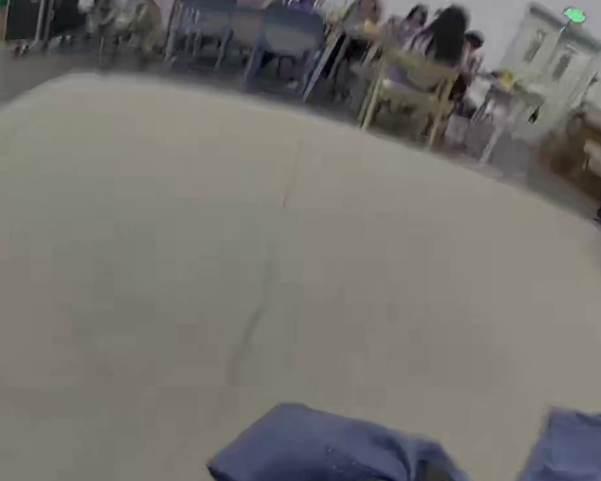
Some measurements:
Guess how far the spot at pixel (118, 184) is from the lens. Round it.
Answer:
About 0.6 meters.
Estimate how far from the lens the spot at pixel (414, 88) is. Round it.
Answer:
It's roughly 2.6 meters from the lens.
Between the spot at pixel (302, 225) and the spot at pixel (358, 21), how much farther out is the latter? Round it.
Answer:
Close to 2.9 meters.
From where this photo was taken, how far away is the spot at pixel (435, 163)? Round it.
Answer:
I'd say 1.1 meters.
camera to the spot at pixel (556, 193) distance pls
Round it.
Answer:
The depth is 3.4 meters.
